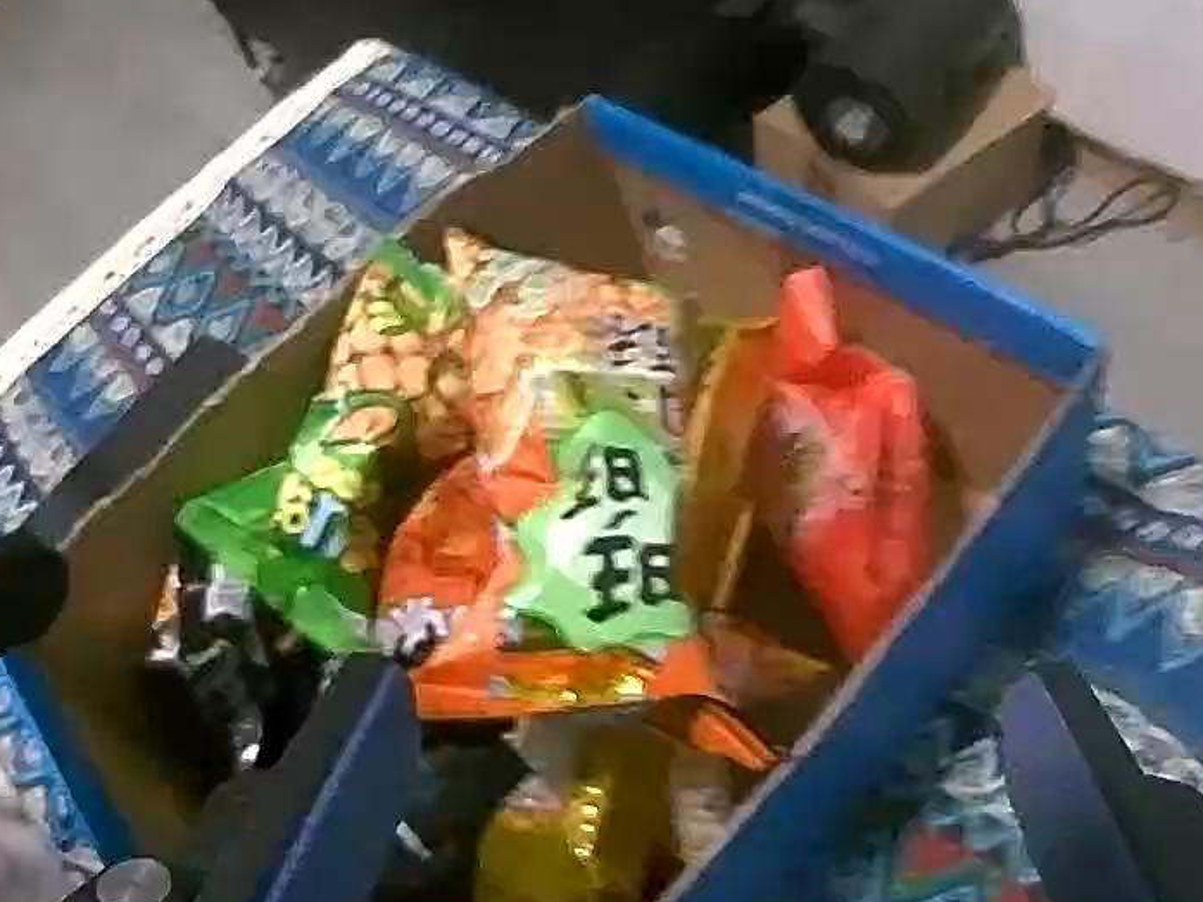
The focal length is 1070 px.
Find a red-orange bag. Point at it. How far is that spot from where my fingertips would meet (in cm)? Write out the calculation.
Where the fingertips would meet: pixel (718, 704), depth: about 12.9 cm
Red-orange bag: pixel (841, 468), depth: about 33.7 cm
Ahead = object depth - fingertip depth = 33.7 - 12.9 = 20.8 cm
Right of the fingertips: about 4.1 cm
Down from the fingertips: about -1.8 cm
Total distance = sqrt(ahead^2 + right^2 + down^2) = sqrt(20.8^2 + 4.1^2 + (-1.8)^2) = 21.3 cm
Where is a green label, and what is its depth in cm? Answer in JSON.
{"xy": [608, 519], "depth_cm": 23.4}
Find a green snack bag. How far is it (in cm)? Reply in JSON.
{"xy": [306, 502], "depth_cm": 32.7}
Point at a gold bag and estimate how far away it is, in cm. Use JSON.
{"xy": [582, 849], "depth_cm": 24.4}
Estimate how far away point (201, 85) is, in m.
1.43
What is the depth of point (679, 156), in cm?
37.9
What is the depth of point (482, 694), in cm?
22.0
